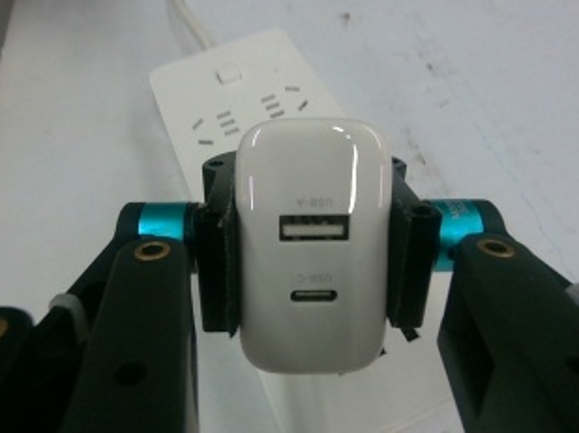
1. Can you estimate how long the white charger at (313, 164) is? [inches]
2.3 inches
